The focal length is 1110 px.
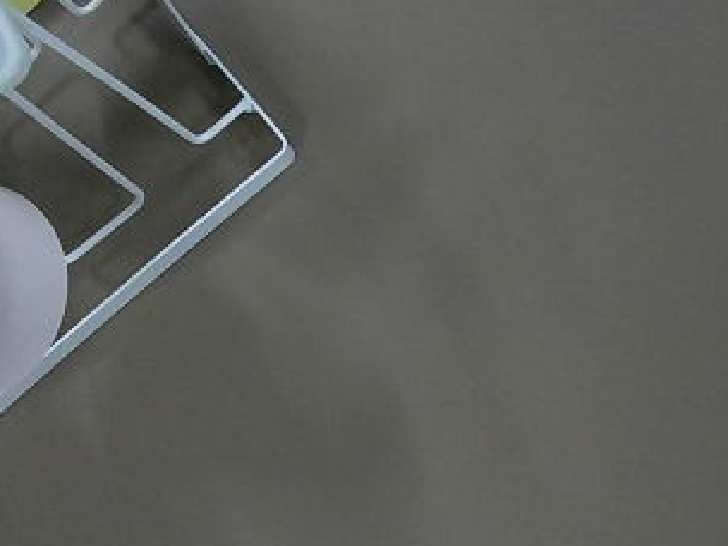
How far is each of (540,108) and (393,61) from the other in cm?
6.2

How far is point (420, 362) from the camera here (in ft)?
1.383

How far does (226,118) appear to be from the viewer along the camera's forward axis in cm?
44.4

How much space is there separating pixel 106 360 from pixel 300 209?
3.81 inches

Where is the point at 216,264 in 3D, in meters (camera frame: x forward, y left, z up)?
(0.441, 0.058, 0.003)

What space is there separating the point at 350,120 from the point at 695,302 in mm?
151

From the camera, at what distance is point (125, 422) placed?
0.432m

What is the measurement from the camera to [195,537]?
419mm

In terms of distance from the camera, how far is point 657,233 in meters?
0.420

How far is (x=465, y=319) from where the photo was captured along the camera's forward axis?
1.388ft

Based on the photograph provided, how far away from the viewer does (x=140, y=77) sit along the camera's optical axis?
46.0cm

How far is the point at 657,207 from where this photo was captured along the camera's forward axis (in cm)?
42.2

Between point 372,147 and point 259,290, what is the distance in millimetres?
72

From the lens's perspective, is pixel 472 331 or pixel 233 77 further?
pixel 233 77

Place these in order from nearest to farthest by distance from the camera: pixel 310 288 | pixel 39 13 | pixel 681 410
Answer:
1. pixel 681 410
2. pixel 310 288
3. pixel 39 13

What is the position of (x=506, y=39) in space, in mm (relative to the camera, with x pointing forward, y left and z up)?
(444, -57, 93)

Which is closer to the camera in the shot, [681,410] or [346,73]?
[681,410]

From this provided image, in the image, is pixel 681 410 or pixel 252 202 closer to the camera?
pixel 681 410

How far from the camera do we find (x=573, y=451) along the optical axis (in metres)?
0.407

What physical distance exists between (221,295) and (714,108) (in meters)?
0.203

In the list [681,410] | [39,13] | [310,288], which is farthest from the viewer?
[39,13]

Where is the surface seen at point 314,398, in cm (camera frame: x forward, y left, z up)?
(42.4, 1.9, -4.8)

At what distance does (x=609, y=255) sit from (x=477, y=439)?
0.281 ft
